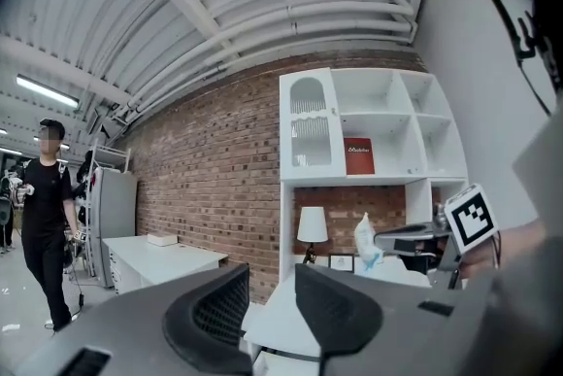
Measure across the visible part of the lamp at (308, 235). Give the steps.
True size ≈ 14.3 cm
Opposite edges: (298, 235), (326, 235)
Size in the image = 326 - 298 = 28 px
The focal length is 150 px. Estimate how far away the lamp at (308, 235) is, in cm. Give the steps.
Depth = focal length * true size / size in the image = 150 * 14.3 / 28 = 76.6 cm
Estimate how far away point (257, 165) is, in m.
1.107
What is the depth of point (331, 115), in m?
0.640
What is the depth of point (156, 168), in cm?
159.1
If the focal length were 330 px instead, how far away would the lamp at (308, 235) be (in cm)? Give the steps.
Depth = focal length * true size / size in the image = 330 * 14.3 / 28 = 168.5 cm
